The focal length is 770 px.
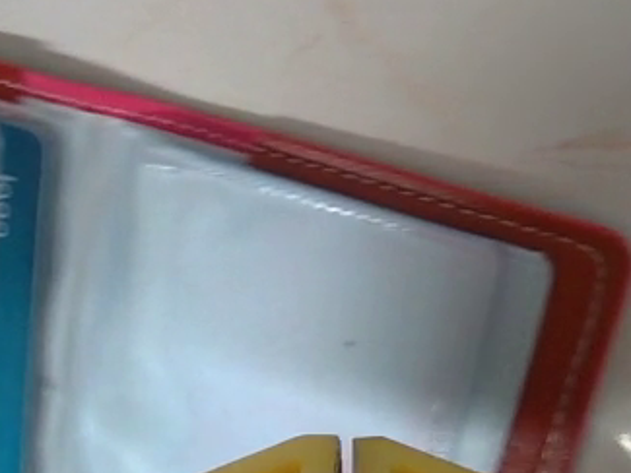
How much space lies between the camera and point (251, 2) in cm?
11.6

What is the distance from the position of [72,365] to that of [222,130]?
0.177ft

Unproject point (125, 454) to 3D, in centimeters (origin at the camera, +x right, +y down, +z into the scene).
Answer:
(-3.5, 4.0, 14.3)

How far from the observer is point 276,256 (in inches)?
4.87

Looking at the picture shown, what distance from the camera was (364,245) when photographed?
118 mm

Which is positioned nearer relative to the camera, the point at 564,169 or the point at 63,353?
the point at 564,169

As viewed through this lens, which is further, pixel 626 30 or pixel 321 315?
pixel 321 315

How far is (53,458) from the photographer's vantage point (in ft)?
0.48

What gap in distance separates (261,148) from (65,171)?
0.118 ft

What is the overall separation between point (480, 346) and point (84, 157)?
0.239ft

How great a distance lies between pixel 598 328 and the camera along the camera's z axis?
0.357ft

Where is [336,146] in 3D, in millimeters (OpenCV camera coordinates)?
(3, -14, 117)

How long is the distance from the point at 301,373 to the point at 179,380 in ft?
0.08

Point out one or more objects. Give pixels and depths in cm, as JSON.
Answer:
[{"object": "card holder", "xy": [583, 297], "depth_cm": 10.8}, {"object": "empty sleeve", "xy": [303, 318], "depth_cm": 12.5}]

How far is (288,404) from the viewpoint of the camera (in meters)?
0.13

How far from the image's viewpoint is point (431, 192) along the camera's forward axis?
0.369ft

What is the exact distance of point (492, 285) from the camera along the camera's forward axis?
112 mm

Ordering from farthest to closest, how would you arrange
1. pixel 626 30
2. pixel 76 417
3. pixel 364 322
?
pixel 76 417 > pixel 364 322 > pixel 626 30
